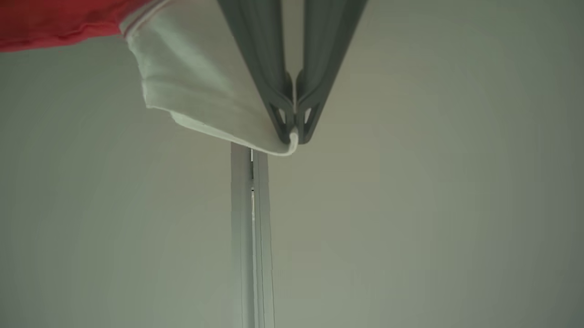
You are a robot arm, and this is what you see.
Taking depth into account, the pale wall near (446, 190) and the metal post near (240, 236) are 365 mm apart.
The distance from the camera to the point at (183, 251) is 444 mm.
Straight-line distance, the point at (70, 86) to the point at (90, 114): 125 mm.
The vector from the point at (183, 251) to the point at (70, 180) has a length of 372 mm.
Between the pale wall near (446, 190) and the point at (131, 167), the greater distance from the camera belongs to the point at (131, 167).
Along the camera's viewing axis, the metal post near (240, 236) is 424 mm out.
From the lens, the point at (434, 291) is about 336 mm away.
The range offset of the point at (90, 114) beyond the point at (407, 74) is 164 mm.
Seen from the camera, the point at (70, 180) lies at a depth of 537 mm.
